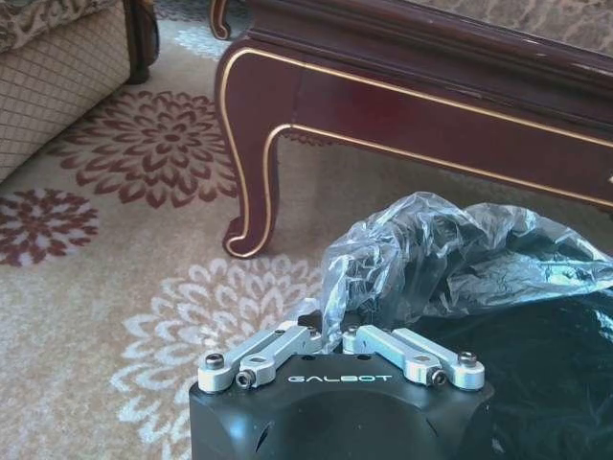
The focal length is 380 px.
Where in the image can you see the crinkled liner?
(459, 253)

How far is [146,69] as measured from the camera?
1176mm

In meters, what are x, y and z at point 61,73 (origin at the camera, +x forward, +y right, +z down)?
(0.802, -0.526, -0.347)

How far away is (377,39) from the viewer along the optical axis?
0.463 meters

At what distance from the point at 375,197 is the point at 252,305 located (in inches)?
19.62

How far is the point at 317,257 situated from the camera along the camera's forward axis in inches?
31.85

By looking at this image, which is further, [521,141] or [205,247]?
[205,247]

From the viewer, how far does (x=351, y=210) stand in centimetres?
95.9

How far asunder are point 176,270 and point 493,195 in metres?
0.943

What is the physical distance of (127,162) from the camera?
900 millimetres

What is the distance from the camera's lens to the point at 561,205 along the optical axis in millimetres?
1220

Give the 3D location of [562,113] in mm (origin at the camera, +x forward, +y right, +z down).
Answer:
(505, 346, -165)

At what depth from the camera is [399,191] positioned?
42.26 inches

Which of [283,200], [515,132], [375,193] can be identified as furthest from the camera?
[375,193]

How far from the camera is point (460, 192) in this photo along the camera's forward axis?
1125mm

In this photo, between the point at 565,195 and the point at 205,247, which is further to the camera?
the point at 205,247

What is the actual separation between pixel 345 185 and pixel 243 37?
0.586 metres

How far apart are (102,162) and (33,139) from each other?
0.475 ft
